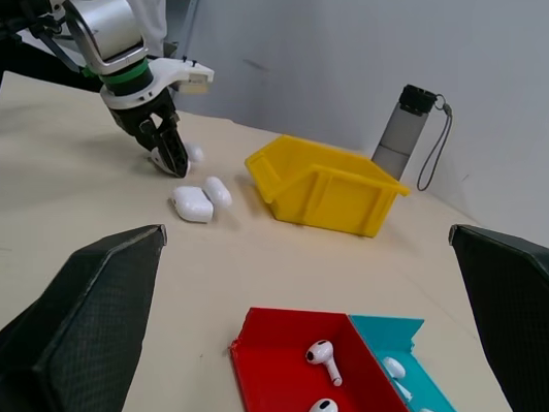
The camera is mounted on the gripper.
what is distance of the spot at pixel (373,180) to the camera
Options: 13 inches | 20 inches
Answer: 20 inches
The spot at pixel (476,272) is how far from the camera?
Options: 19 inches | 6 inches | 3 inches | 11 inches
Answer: 3 inches
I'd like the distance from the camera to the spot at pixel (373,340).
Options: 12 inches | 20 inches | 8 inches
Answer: 12 inches
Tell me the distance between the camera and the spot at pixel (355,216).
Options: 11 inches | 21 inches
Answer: 21 inches
